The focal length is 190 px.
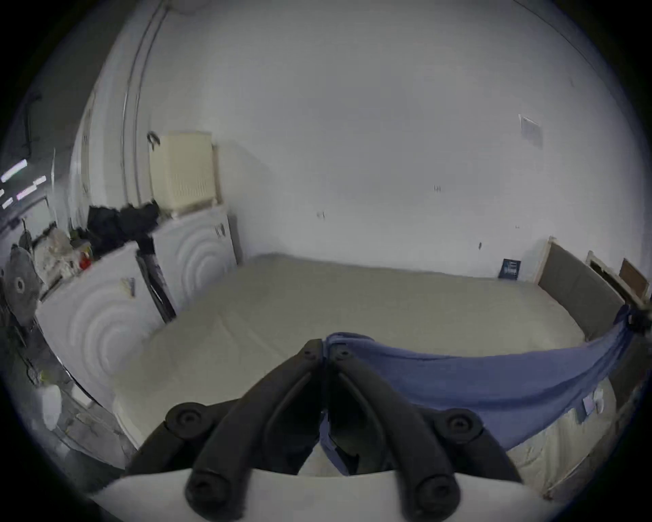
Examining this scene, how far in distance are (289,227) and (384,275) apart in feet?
2.100

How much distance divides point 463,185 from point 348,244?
0.756 metres

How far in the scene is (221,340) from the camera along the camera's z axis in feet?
1.876

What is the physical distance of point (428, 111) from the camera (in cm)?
69.9

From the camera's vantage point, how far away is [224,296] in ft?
2.633

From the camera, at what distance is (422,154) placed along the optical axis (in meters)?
0.818

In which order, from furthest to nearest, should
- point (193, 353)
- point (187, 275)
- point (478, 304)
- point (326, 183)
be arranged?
1. point (326, 183)
2. point (187, 275)
3. point (478, 304)
4. point (193, 353)

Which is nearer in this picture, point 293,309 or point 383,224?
point 293,309

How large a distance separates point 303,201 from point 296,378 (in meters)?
1.100

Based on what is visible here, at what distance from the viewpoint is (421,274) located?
1007 millimetres

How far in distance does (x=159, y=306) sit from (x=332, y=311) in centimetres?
82.6

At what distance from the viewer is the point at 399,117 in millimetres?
760

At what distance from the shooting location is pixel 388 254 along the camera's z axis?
3.587 ft

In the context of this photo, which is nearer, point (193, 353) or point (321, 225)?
point (193, 353)

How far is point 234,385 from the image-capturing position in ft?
1.402

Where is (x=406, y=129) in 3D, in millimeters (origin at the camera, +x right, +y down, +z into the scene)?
(408, -677, 779)

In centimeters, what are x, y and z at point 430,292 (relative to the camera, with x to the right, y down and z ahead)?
(50.4, 14.8, 83.8)

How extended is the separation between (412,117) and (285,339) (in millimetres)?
1158

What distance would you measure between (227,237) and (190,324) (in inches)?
26.09

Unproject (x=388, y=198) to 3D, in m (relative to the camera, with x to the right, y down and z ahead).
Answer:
(0.333, -0.338, 0.968)

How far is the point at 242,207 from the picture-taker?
1.201m

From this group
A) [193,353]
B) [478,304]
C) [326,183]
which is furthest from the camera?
[326,183]

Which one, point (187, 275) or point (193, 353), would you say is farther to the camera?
point (187, 275)
